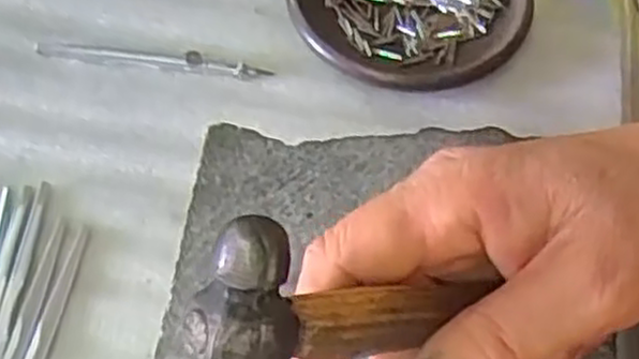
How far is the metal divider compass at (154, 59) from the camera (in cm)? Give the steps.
Endpoints: (36, 44), (272, 71)
Physical size ≈ 11.0 cm
Size in pixels = √((272 - 36)² + (71 - 44)²) = 238 px
Focal length ≈ 800 px
Distance from the camera = focal length × physical size / size in pixels = 800 × 11.0 / 238 = 37.0 cm
